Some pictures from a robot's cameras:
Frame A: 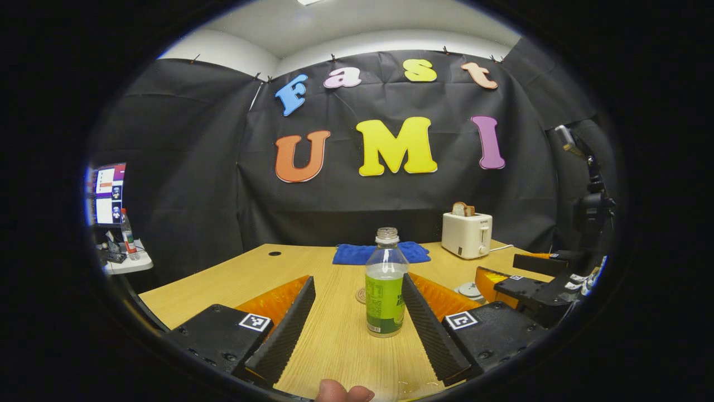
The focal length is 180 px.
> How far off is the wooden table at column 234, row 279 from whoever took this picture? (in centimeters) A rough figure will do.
37
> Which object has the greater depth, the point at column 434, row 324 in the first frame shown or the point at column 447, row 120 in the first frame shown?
point at column 447, row 120 in the first frame shown
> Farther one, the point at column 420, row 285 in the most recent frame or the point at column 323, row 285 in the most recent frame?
point at column 323, row 285 in the most recent frame
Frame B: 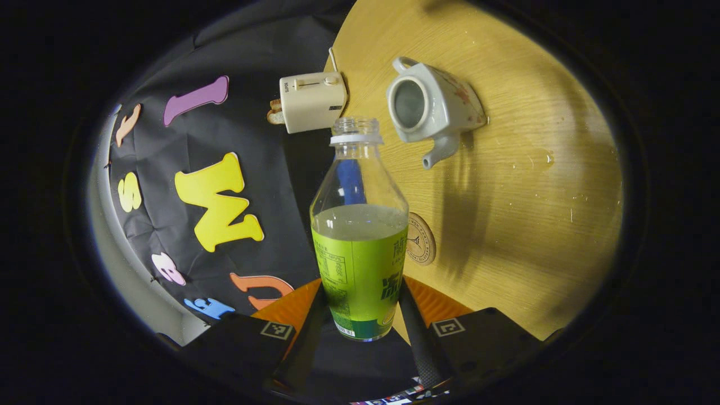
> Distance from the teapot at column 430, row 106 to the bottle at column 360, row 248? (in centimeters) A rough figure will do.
11
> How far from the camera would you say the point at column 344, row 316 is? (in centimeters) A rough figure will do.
10
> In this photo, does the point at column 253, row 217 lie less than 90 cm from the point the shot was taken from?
Yes.
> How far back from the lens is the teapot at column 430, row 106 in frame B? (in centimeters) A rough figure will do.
10
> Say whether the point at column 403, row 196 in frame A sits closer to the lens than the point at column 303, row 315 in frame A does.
No.
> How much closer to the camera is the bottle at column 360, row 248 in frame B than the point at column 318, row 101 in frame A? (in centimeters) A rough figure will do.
72
